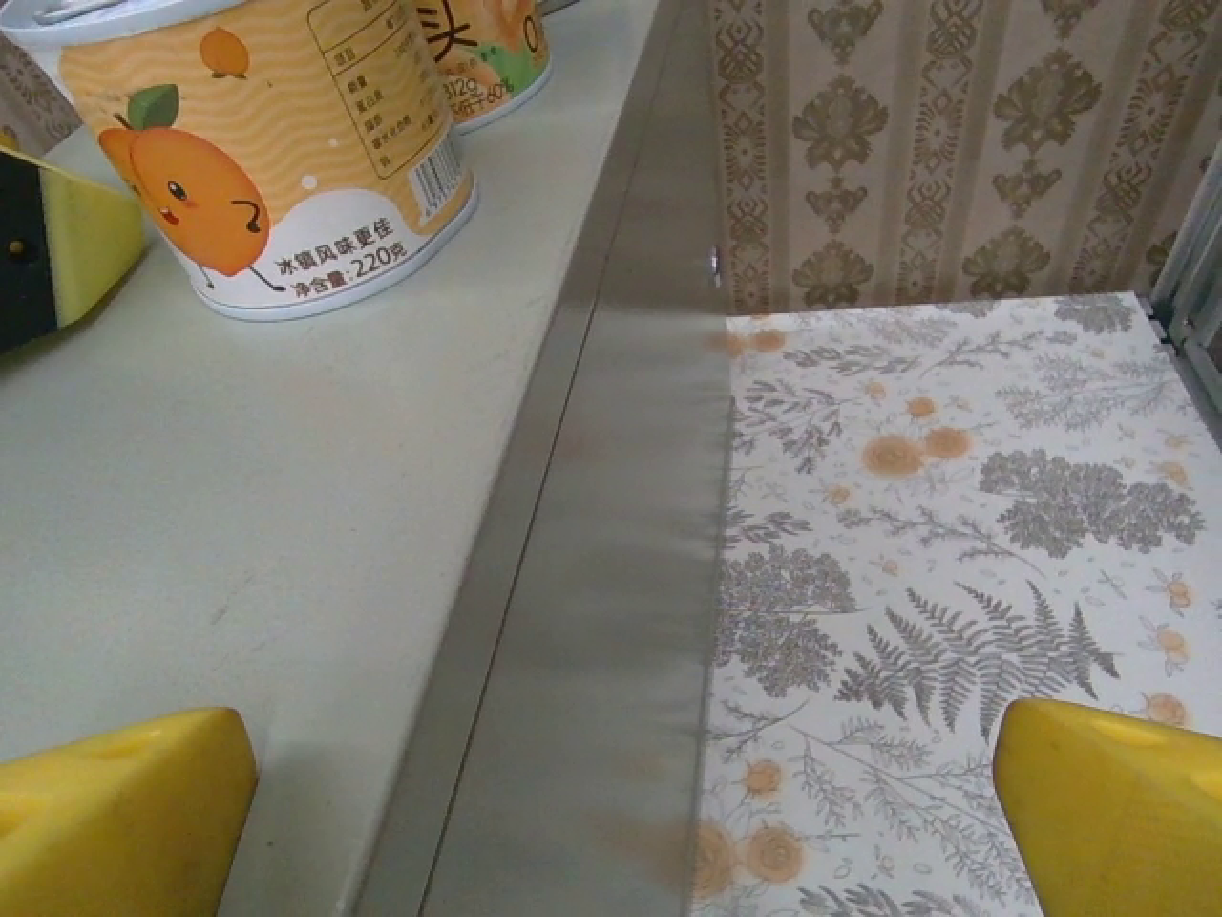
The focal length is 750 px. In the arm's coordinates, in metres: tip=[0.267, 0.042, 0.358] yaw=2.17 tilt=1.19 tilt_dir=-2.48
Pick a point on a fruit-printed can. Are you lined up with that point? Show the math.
Fruit-printed can: at (277, 132)
Going straight down, the gripper lands: below the image
Offset right in the image ≈ -0.055 m
Offset up in the image ≈ 0.100 m
Image right, in the arm's axes = (cos(yaw), sin(yaw)) = (cos(2.17), sin(2.17)) = (-0.564, 0.826)
Image up, in the arm's axes = (-sin(yaw), cos(yaw)) = (-0.826, -0.564)
Move = offset right × image right + offset up × image up = -0.055 × (-0.564, 0.826) + 0.100 × (-0.826, -0.564) = (-0.052, -0.102) m
Goal = tip + move = (0.267, 0.042) + (-0.052, -0.102) = (0.215, -0.060) m
Length of the move = √((-0.052)² + (-0.102)²) = 0.114 m
Lined up (within 0.02 m)? 0.114 ≥ 0.02, so no
